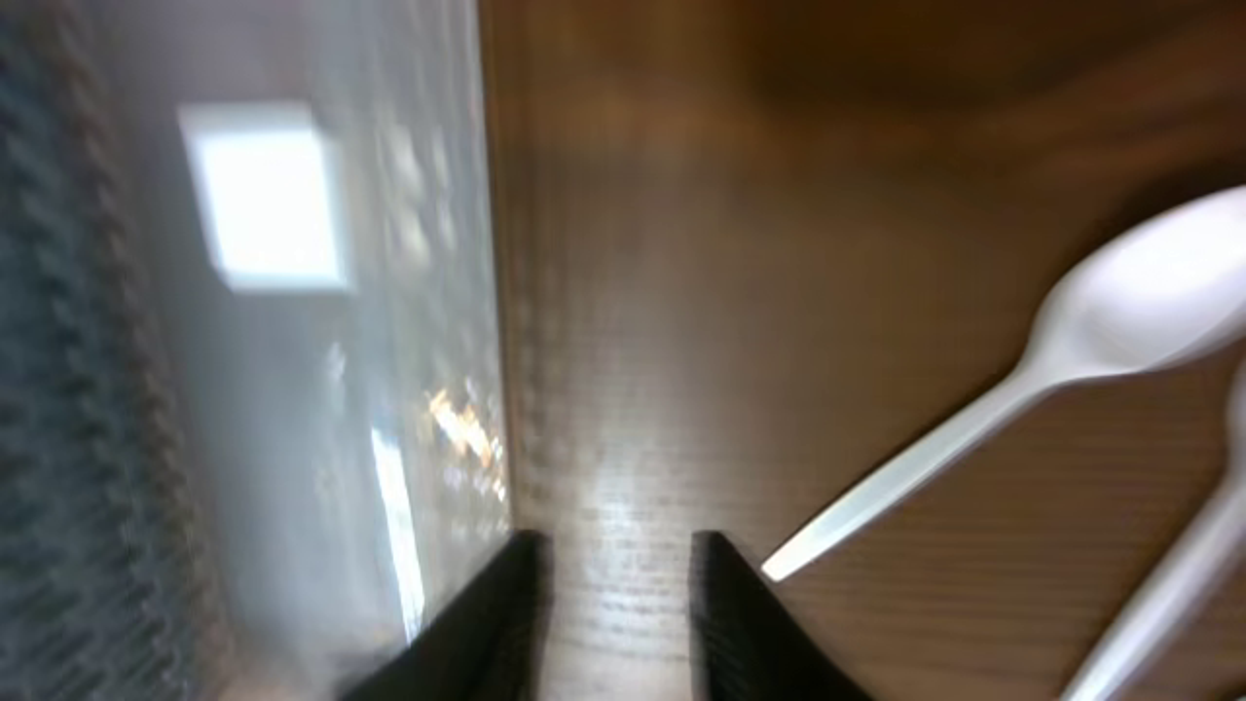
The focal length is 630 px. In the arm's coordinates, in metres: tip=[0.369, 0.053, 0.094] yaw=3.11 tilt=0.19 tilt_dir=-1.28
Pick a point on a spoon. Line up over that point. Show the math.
Spoon: at (1143, 308)
Spot straight below the gripper: (639, 376)
Gap right in the picture ≈ 0.142 m
Gap up in the picture ≈ 0.025 m
Picture right, in the arm's axes = (cos(yaw), sin(yaw)) = (cos(3.11), sin(3.11)) = (-1.000, 0.032)
Picture up, in the arm's axes = (-sin(yaw), cos(yaw)) = (-0.032, -1.000)
Move = gap right × picture right + gap up × picture up = 0.142 × (-1.000, 0.032) + 0.025 × (-0.032, -1.000) = (-0.143, -0.020) m
Goal = tip + move = (0.369, 0.053) + (-0.143, -0.020) = (0.226, 0.033) m
Distance to move = √((-0.143)² + (-0.020)²) = 0.144 m
Lined up before the move (within 0.02 m)? 0.144 ≥ 0.02, so no
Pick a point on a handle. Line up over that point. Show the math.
Handle: at (927, 456)
Spot straight below the gripper: (639, 376)
Gap right in the picture ≈ 0.090 m
Gap up in the picture ≈ -0.023 m
Picture right, in the arm's axes = (cos(yaw), sin(yaw)) = (cos(3.11), sin(3.11)) = (-1.000, 0.032)
Picture up, in the arm's axes = (-sin(yaw), cos(yaw)) = (-0.032, -1.000)
Move = gap right × picture right + gap up × picture up = 0.090 × (-1.000, 0.032) + (-0.023) × (-0.032, -1.000) = (-0.089, 0.026) m
Goal = tip + move = (0.369, 0.053) + (-0.089, 0.026) = (0.280, 0.079) m
Distance to move = √((-0.089)² + 0.026²) = 0.093 m
Lined up before the move (within 0.02 m)? 0.093 ≥ 0.02, so no
